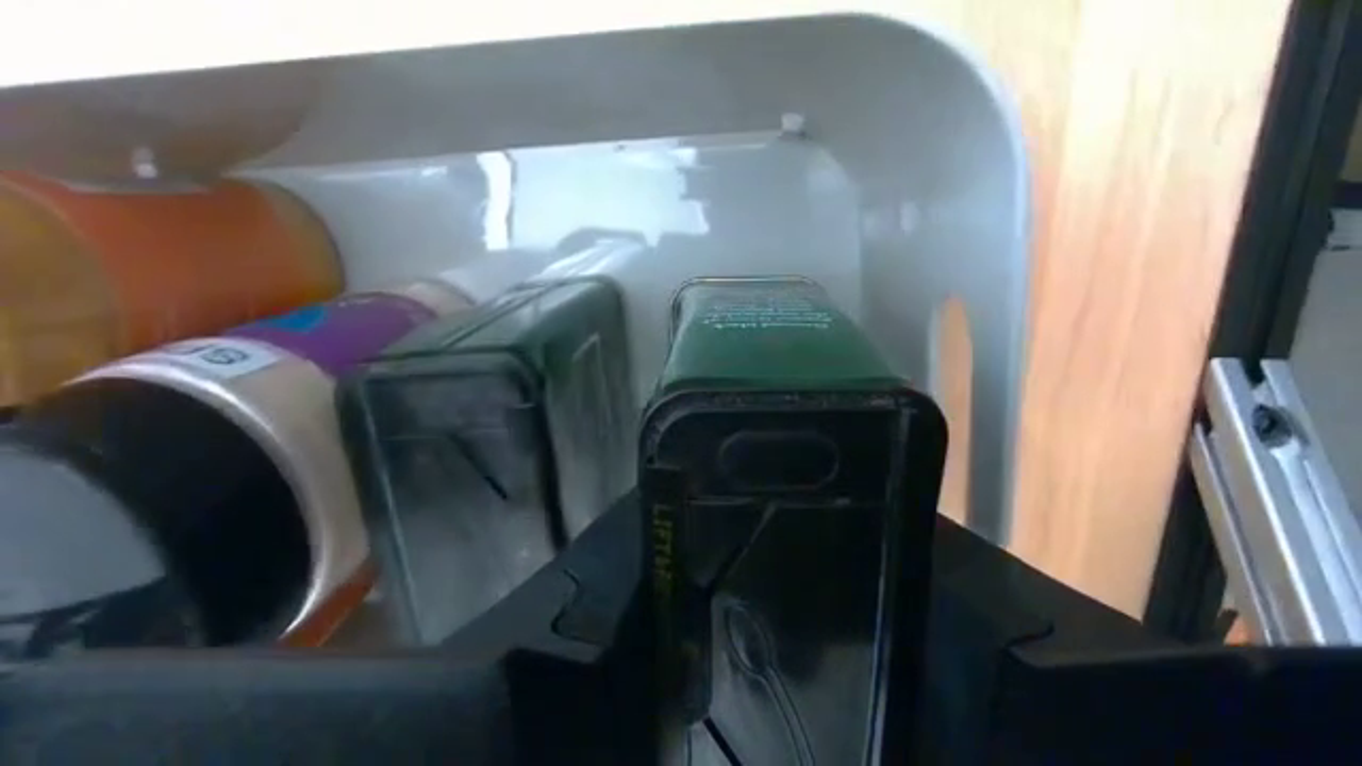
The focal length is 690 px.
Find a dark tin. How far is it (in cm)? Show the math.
Position in the image: (792, 445)
Edges: (646, 506), (931, 538)
Apparent size = sqrt((931 - 646)^2 + (538 - 506)^2) = 287 px
True size ≈ 3.0 cm
Distance = focal length * true size / apparent size = 690 * 3.0 / 287 = 7.2 cm
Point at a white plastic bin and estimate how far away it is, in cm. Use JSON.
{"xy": [792, 145], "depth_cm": 16.1}
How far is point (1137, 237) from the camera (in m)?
0.16
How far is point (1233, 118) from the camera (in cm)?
15.5
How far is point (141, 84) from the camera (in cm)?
9.3
